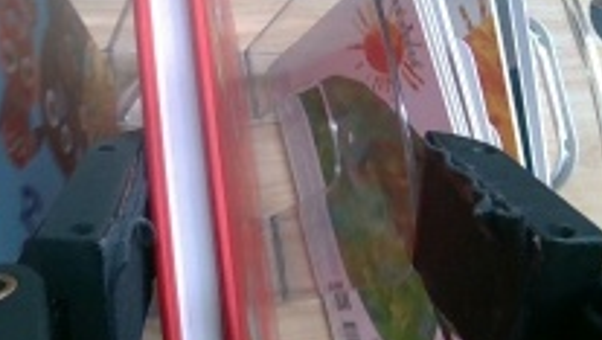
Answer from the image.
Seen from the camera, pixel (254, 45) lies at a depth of 14.3 inches.
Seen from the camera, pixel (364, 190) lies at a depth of 10.9 inches.
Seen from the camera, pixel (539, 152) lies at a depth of 10.2 inches.
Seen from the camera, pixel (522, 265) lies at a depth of 3.2 inches.
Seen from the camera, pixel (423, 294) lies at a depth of 10.6 inches.
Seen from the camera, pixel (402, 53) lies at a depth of 9.6 inches.
